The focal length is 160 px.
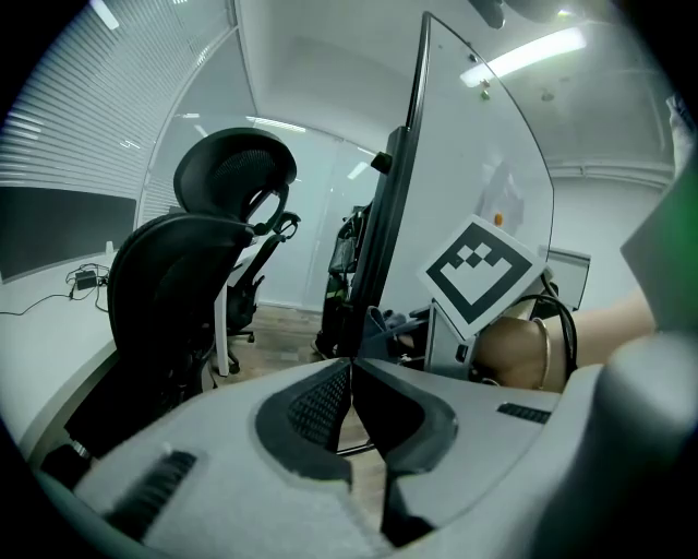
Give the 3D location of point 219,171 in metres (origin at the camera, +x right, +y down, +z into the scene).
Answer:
(-0.180, -0.151, 0.168)

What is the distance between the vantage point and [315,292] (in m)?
2.156

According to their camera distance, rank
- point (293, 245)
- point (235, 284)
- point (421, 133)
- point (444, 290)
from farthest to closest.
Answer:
1. point (293, 245)
2. point (235, 284)
3. point (421, 133)
4. point (444, 290)

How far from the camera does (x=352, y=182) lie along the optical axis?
1926 mm

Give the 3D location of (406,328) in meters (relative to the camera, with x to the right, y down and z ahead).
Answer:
(0.054, 0.045, 0.148)

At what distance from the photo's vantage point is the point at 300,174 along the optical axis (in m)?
1.726

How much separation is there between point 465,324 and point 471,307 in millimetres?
12

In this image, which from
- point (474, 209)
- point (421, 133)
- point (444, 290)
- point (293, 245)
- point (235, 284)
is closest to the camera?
point (444, 290)

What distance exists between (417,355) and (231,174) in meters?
0.331

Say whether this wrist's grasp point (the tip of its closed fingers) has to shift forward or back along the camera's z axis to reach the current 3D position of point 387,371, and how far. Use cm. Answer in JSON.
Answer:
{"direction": "back", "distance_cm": 2.4}

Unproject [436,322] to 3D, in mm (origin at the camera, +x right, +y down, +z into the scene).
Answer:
(65, 31, 112)

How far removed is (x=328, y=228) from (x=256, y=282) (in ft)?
3.995

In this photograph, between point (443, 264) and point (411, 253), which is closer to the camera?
point (443, 264)

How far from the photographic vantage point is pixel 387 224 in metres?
0.212

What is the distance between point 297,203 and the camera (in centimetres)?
180.4

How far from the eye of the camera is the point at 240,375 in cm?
95.0

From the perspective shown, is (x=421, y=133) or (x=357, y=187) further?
(x=357, y=187)

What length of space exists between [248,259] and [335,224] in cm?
126.6

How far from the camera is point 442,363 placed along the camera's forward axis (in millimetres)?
100

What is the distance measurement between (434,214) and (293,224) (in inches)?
38.32

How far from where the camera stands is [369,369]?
0.294ft

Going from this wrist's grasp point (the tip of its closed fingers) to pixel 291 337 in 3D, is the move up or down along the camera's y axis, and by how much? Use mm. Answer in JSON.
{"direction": "down", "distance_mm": 536}

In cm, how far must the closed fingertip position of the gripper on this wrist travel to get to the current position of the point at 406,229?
18.2

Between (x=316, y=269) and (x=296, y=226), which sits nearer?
(x=296, y=226)

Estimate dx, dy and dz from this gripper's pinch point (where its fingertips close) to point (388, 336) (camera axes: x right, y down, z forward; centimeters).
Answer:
(3.3, 0.6, 5.6)

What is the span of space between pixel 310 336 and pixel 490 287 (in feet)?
5.958

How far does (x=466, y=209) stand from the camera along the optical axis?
0.827 ft
